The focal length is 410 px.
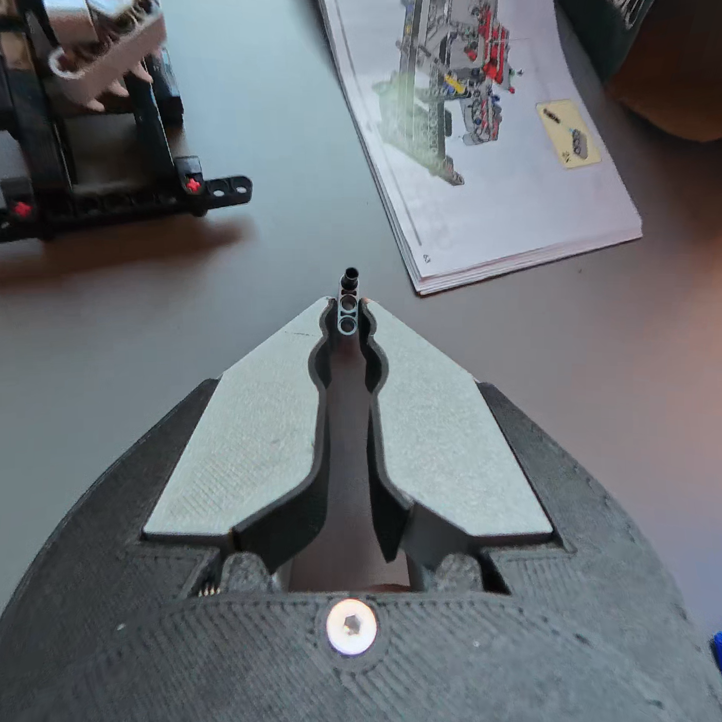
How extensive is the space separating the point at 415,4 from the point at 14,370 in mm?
224

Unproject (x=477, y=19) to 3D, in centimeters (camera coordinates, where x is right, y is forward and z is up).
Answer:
(5.7, 19.7, 16.9)

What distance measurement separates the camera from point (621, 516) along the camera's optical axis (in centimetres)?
7.0

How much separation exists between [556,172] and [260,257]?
15.0cm

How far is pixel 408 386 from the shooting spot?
9.5cm

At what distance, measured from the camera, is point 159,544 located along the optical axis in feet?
0.209

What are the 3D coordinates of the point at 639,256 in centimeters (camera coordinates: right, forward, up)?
(13.5, 20.3, 5.2)

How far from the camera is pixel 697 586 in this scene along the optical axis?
17.5 cm

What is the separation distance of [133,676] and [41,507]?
0.102m

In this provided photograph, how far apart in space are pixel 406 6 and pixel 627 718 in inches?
9.66

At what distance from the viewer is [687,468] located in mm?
185

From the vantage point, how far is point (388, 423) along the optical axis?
8.5 cm

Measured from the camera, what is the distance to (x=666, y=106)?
0.218 m

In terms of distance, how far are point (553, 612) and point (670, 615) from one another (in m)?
0.015

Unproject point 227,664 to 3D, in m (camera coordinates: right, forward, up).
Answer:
(-0.015, 0.048, -0.034)

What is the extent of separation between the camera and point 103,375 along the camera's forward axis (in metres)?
0.132

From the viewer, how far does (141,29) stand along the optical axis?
9.2cm
